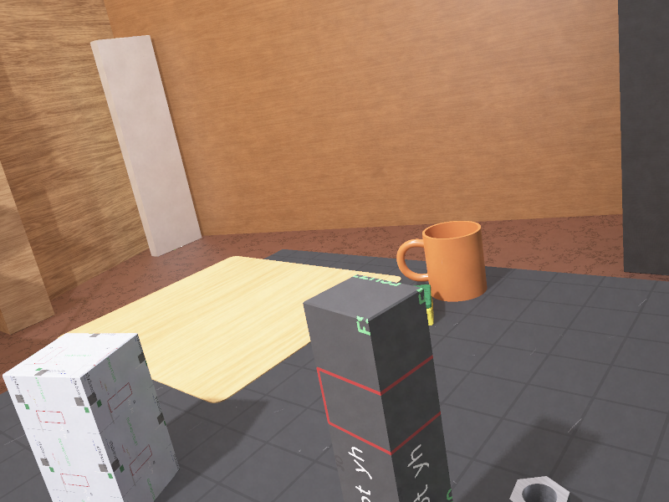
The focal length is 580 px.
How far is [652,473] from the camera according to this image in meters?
0.385

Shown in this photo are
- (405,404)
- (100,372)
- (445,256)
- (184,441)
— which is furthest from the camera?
(445,256)

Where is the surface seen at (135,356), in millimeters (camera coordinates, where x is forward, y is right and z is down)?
(434, -149, 78)

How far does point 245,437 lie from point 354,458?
23.8cm

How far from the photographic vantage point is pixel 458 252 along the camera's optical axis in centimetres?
66.9

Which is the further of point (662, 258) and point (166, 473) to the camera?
point (662, 258)

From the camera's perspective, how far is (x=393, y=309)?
25.6cm

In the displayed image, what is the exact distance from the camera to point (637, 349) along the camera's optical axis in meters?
0.527

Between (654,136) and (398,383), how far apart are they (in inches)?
84.44

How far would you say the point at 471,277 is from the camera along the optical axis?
680 mm

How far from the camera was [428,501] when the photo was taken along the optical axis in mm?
291

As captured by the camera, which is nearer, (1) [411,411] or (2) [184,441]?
(1) [411,411]

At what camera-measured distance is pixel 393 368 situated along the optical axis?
0.854ft

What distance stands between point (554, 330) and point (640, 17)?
1.803 meters

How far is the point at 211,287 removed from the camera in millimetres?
886

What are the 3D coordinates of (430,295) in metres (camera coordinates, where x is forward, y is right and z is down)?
(0.652, 0.108, 0.050)

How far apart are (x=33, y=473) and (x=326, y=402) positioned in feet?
1.174
